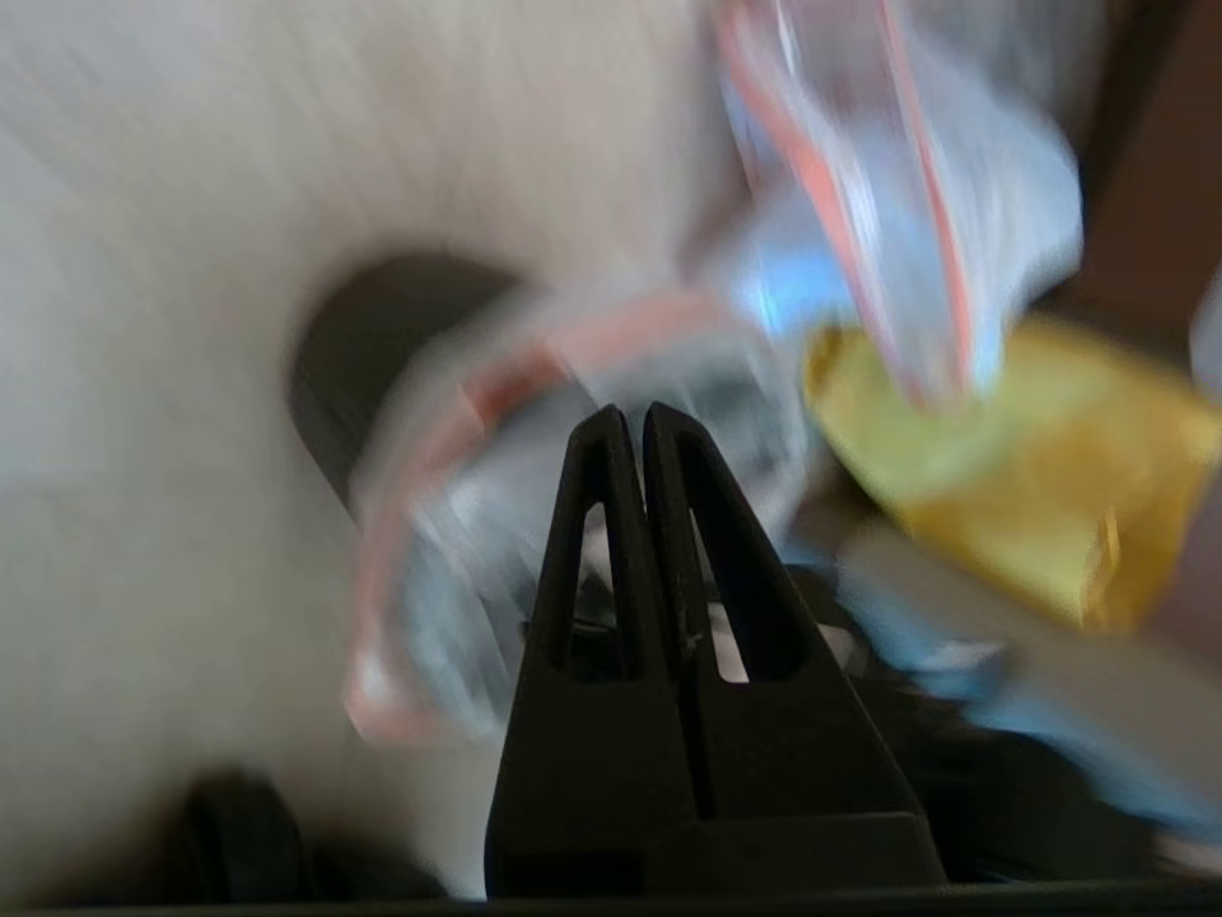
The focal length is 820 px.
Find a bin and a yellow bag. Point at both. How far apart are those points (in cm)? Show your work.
Bin: pixel (364, 344), depth ≈ 48.6 cm
Yellow bag: pixel (1026, 510), depth ≈ 74.5 cm
Offset in the image plane ≈ 55.0 cm
Depth offset = 74.5 - 48.6 = 25.9 cm
Distance = sqrt(offset in the image plane^2 + depth offset^2) = sqrt(55.0^2 + 25.9^2) = 60.8 cm
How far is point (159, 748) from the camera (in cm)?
64.8
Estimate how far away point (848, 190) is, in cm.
55.8
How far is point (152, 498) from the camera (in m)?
0.566
